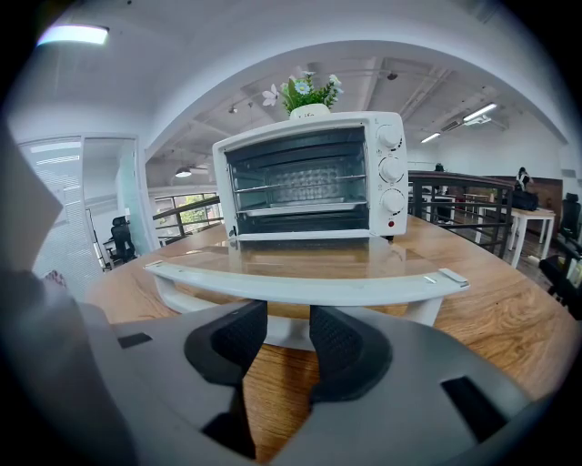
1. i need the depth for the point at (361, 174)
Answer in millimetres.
282
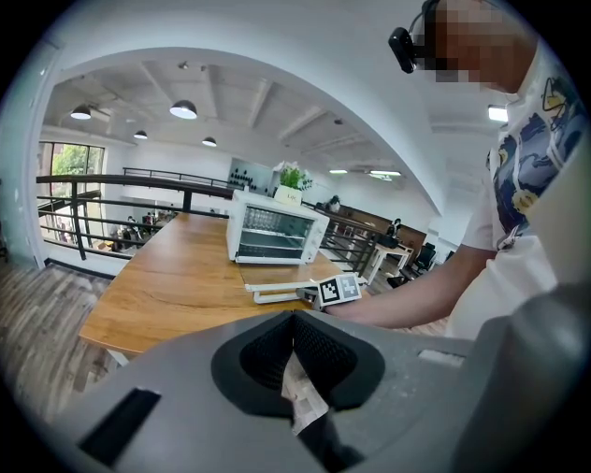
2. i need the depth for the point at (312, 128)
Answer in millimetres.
4032
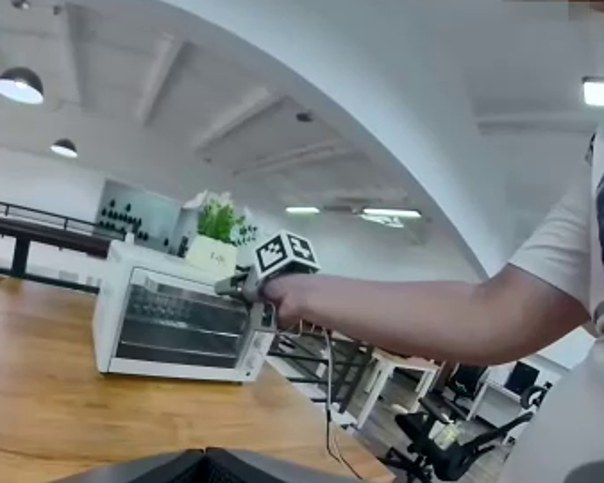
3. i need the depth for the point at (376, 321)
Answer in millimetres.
369
